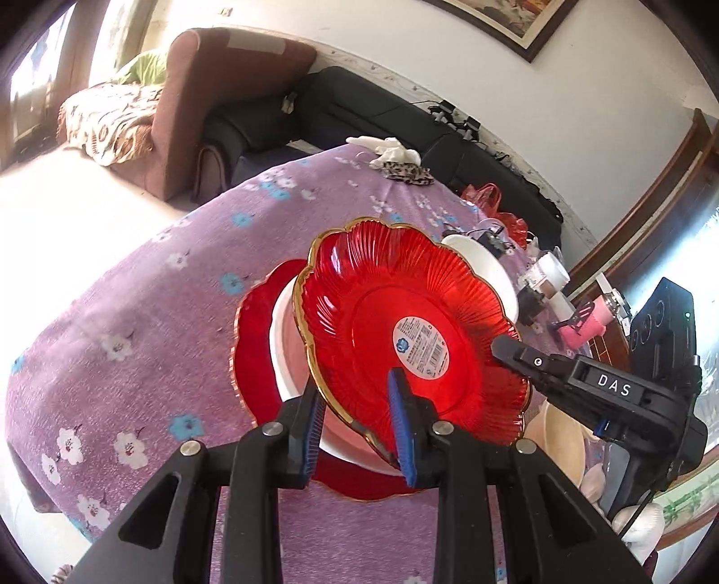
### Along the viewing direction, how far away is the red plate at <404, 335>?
Approximately 17.1 cm.

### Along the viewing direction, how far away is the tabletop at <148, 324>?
Approximately 16.6 cm.

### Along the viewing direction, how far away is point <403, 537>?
Approximately 16.2 cm.

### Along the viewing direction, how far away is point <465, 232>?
Approximately 57.4 cm.

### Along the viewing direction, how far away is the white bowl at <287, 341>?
Approximately 13.6 cm.

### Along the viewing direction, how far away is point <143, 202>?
Approximately 107.9 cm.

